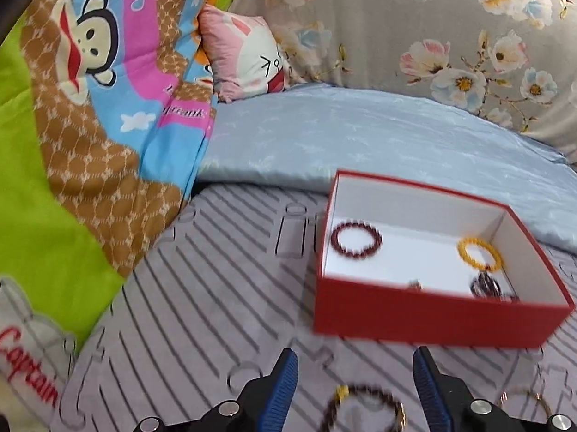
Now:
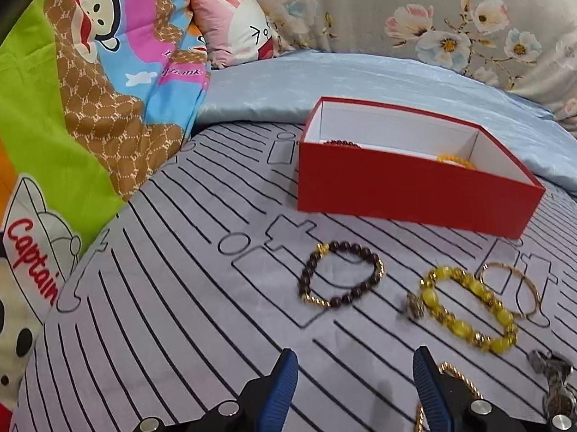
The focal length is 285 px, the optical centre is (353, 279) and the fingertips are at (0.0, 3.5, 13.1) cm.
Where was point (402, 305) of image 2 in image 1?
out of view
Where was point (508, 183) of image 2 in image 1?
[538, 308]
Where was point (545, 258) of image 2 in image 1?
[562, 367]
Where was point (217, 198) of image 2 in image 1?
[221, 306]
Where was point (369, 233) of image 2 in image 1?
[389, 365]
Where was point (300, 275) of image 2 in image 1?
[319, 426]
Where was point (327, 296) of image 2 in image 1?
out of view
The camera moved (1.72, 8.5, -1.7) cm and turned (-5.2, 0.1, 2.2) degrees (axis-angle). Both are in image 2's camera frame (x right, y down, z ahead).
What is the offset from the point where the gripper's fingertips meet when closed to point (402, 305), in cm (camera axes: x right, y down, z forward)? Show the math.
Match in image 1: out of view, so can't triangulate
Estimated depth ≈ 19.1 cm
Right of the camera = (x − centre x) × depth / focal length = (402 − 353) × 19.1 / 285 = 3.3 cm
Down from the camera = (y − centre y) × depth / focal length = (305 − 279) × 19.1 / 285 = 1.7 cm
From the fingertips = (right, down, depth) − fingertips = (3.3, 1.7, 19.1) − (0.0, 3.5, 13.1) = (3.3, -1.8, 6.0) cm
If I closed now, would that point be between the fingertips? no
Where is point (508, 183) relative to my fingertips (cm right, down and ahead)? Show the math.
Match in image 1: (538, 308)
Lens distortion: too large to triangulate
Estimated depth ≈ 21.3 cm
Right of the camera ≈ 13.6 cm
Down from the camera ≈ -8.4 cm
From the fingertips = (right, down, depth) − fingertips = (13.6, -8.4, 21.3) − (0.0, 3.5, 13.1) = (13.6, -11.9, 8.2) cm
If I closed now, would that point be between the fingertips? no
